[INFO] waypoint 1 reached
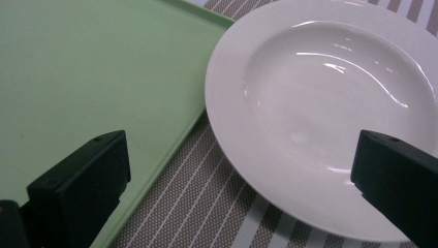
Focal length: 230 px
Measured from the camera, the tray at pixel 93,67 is 22.6 centimeters away.
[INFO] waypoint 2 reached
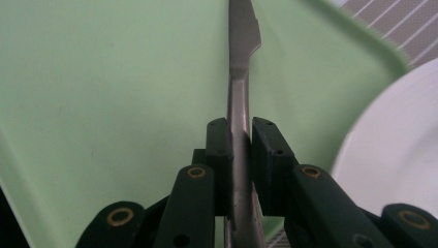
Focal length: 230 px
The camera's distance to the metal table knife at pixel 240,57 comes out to 15.6 centimeters.
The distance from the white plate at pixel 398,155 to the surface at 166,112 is 14.5 centimeters.
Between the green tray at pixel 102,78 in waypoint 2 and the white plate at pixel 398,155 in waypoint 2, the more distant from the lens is the green tray.
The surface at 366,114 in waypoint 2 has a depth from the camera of 11.6 centimeters.
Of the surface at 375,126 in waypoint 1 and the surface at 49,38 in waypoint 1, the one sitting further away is the surface at 49,38 in waypoint 1.
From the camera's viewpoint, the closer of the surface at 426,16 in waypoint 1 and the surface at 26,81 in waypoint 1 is the surface at 26,81 in waypoint 1.
